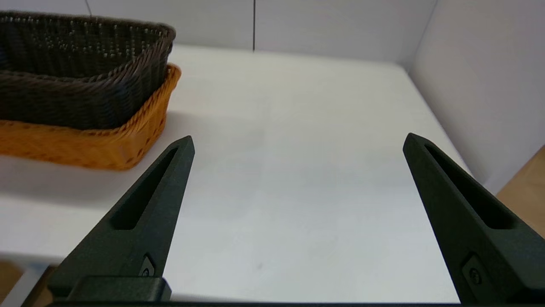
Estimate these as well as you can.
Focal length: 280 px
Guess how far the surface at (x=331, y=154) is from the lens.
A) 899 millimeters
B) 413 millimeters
B
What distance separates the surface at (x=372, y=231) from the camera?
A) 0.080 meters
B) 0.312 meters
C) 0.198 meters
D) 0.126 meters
B
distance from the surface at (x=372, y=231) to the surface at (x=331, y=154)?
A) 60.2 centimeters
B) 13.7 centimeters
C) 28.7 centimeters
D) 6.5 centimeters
B
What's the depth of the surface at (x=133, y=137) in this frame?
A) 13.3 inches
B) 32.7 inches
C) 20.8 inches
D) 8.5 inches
A
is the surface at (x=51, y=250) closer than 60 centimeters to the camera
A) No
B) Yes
B
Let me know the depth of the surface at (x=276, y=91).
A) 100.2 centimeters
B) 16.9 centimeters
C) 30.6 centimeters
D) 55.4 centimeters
D
